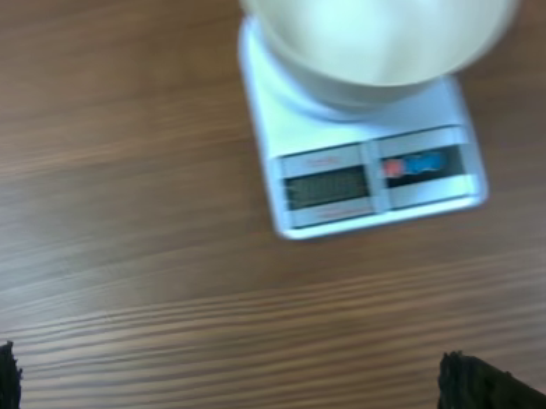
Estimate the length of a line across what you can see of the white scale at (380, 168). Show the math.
True size ≈ 15.8 cm
Edges: (255, 134), (459, 92)
Size in the image = √((459 - 255)² + (134 - 92)²) = 208 px
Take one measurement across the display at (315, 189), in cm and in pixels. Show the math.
True size ≈ 5.9 cm
Edges: (288, 195), (366, 180)
Size in the image = √((366 - 288)² + (195 - 180)²) = 79 px
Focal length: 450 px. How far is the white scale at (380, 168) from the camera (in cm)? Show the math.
Distance from the camera = focal length · true size / size in the image = 450 · 15.8 / 208 = 34.2 cm
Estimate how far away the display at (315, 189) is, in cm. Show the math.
Distance from the camera = focal length · true size / size in the image = 450 · 5.9 / 79 = 33.6 cm
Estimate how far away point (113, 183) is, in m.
0.360
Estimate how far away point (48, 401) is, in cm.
32.5
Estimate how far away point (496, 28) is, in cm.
26.3
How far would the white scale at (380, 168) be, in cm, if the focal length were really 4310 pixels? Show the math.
Distance from the camera = focal length · true size / size in the image = 4310 · 15.8 / 208 = 327.4 cm
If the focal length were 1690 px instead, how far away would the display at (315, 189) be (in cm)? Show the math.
Distance from the camera = focal length · true size / size in the image = 1690 · 5.9 / 79 = 126.2 cm
